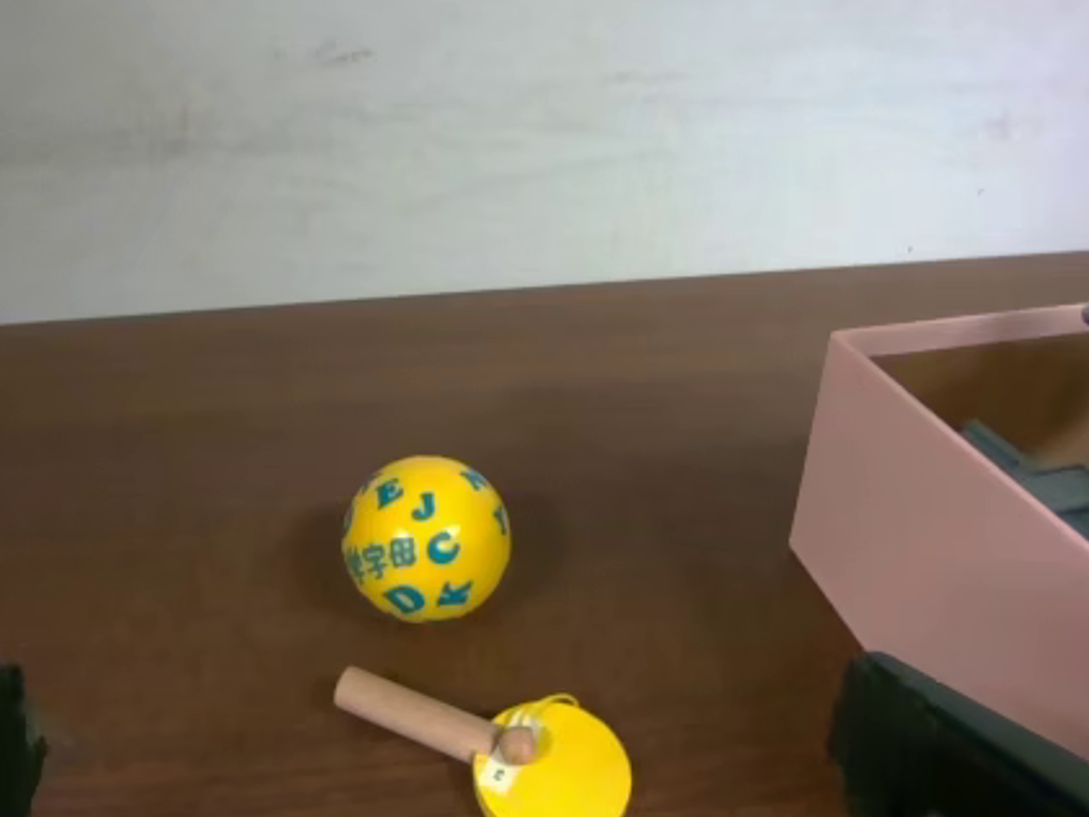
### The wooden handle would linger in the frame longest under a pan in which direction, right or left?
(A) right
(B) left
B

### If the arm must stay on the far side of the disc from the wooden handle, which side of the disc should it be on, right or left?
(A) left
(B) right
B

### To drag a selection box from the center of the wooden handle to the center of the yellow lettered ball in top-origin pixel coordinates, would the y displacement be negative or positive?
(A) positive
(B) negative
B

